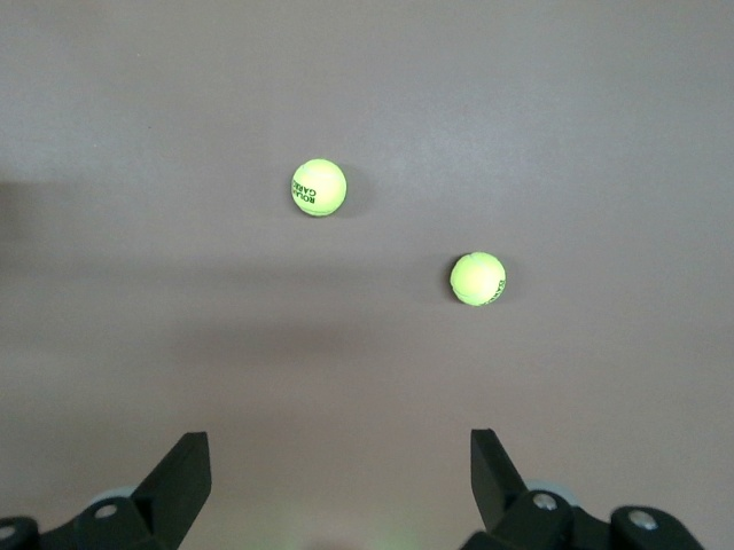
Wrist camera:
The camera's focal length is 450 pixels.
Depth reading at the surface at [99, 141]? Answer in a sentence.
The camera sees the surface at [99, 141] at a depth of 58.0 centimeters.
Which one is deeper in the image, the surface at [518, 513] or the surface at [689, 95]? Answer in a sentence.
Looking at the surface at [689, 95] and the surface at [518, 513], the one further back is the surface at [689, 95].
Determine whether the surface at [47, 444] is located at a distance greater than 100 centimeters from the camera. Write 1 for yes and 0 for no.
0
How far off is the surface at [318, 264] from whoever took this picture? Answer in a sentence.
The distance between the camera and the surface at [318, 264] comes out to 60.1 centimeters.
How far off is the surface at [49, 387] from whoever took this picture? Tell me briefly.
The surface at [49, 387] is at a depth of 63.7 centimeters.
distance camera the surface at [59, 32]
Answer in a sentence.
The surface at [59, 32] appears at a camera distance of 55.9 centimeters.
